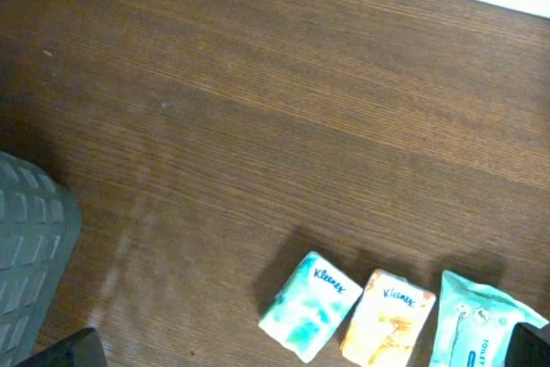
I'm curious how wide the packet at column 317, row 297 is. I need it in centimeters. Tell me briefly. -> Something like 5.2 centimetres.
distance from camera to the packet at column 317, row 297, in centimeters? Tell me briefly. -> About 32.7 centimetres.
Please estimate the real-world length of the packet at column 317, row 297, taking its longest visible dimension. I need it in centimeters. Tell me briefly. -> 7.5 centimetres, roughly.
